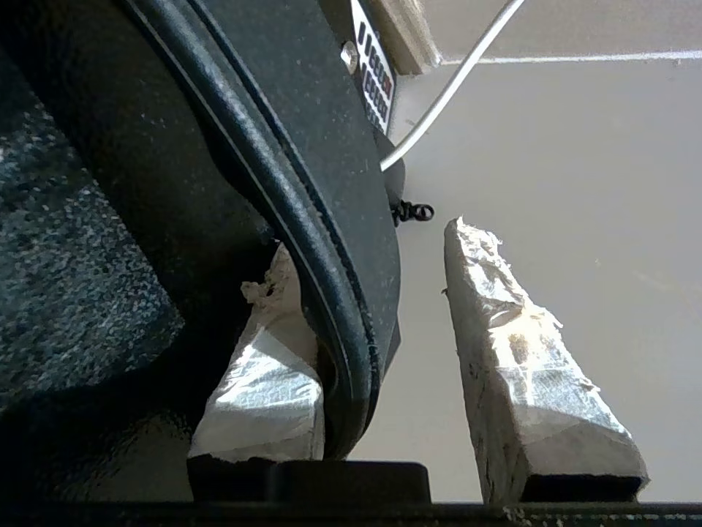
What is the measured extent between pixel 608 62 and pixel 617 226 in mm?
138

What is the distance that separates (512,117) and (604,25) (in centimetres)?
10.2

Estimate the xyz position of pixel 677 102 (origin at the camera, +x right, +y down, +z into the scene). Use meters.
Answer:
(0.259, -0.127, 0.372)

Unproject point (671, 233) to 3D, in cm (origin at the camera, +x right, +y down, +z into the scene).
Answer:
(25.3, -2.3, 37.1)

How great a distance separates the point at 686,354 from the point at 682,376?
0.02m

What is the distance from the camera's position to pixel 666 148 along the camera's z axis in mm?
374

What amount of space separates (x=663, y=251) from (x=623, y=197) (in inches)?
2.08

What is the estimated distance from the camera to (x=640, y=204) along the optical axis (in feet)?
1.25

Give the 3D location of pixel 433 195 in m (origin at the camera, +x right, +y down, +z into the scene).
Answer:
(0.079, -0.064, 0.452)

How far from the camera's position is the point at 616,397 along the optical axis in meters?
0.38

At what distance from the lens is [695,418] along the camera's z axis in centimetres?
36.0

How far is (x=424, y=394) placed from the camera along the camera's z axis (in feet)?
1.45

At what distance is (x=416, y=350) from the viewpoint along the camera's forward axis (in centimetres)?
44.8

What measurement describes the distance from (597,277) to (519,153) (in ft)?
0.41

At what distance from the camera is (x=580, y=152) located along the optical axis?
401 mm

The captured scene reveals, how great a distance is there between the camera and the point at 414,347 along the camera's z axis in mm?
449

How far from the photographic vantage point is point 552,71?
16.25 inches

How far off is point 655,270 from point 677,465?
0.15m
